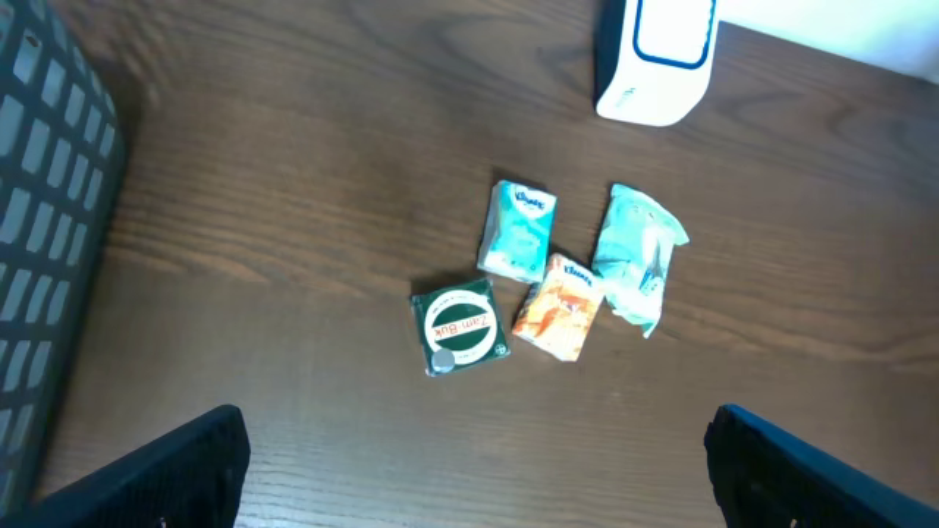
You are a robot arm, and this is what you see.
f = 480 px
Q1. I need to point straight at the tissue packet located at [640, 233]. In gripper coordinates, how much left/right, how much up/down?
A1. 14 centimeters right, then 8 centimeters down

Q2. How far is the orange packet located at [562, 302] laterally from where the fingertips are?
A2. 7 centimeters right

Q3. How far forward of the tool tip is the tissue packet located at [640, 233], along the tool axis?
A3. 30 centimeters

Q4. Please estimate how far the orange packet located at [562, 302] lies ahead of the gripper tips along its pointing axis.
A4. 25 centimeters

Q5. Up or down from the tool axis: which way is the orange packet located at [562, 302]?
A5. down

